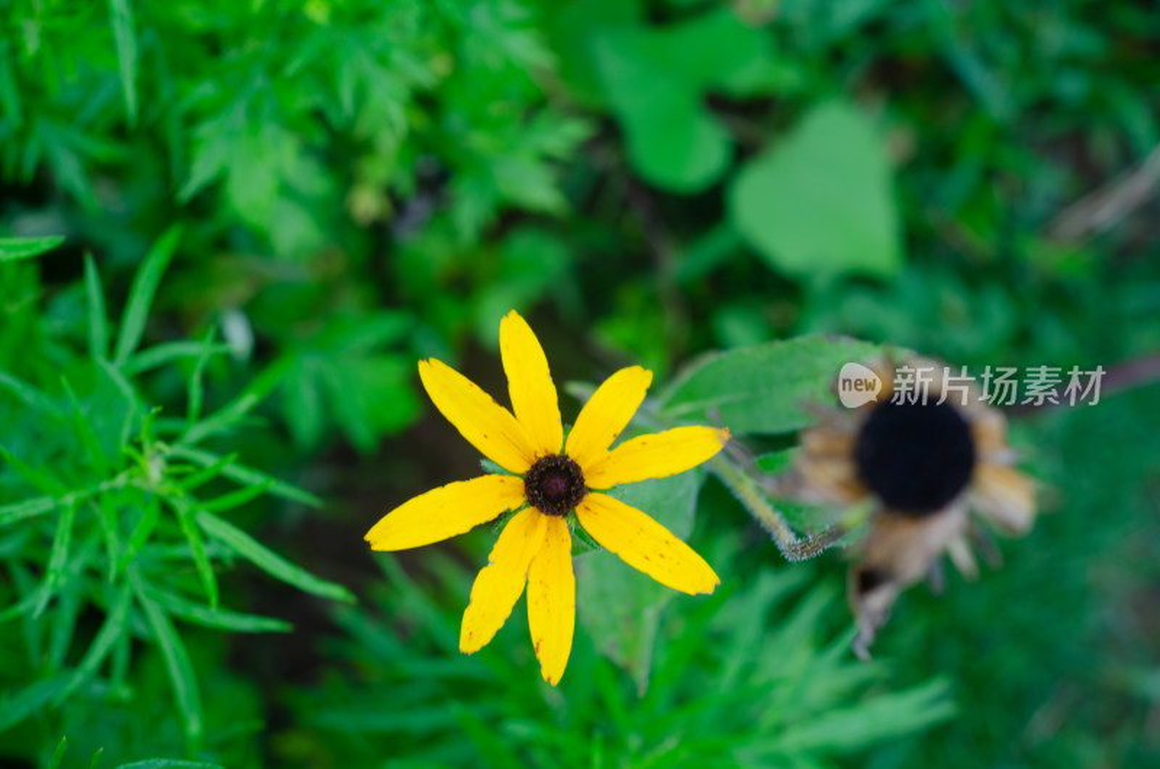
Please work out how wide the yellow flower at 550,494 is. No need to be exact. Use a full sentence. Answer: A grasp on the yellow flower at 550,494 requires a jaw opening of about 4 centimetres.
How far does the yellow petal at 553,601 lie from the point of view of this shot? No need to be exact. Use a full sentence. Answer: The camera is separated from the yellow petal at 553,601 by 15 centimetres.
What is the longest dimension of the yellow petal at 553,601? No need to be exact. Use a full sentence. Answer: Along its longest axis, the yellow petal at 553,601 measures 2 centimetres.
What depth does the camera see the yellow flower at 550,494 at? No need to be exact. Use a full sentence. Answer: The yellow flower at 550,494 appears at a camera distance of 15 centimetres.
